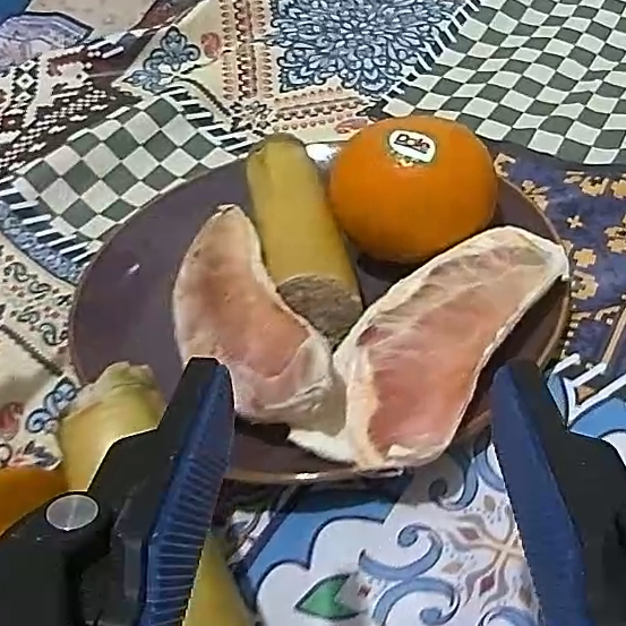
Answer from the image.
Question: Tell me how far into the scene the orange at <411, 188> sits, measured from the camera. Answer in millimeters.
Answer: Approximately 256 mm.

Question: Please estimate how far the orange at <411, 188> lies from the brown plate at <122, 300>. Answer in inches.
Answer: Approximately 4.9 in.

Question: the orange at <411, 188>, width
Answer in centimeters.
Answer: Approximately 6.4 cm.

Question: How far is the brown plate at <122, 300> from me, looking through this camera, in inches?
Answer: Approximately 10.8 in.

